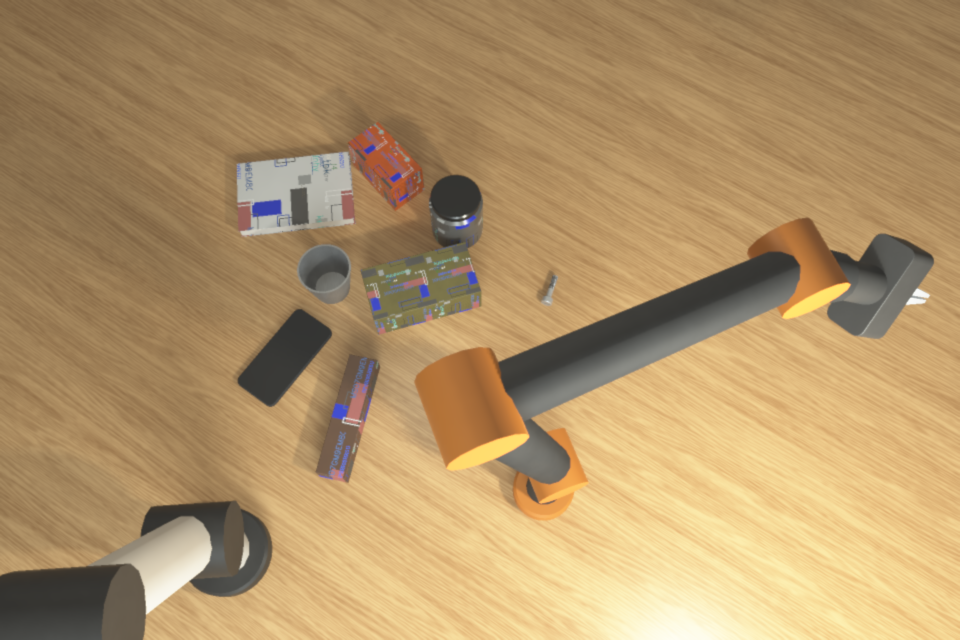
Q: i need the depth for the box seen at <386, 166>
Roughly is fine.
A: ~5 feet
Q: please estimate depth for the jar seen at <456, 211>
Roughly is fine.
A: ~4 feet
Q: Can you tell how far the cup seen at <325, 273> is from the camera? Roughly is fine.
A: ~5 feet
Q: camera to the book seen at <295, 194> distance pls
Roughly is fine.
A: ~5 feet
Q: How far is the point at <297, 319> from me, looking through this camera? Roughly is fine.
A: ~5 feet
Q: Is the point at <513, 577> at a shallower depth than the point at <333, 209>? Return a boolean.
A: true
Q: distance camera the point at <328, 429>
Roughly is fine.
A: ~4 feet
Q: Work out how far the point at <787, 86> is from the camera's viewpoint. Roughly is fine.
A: ~5 feet
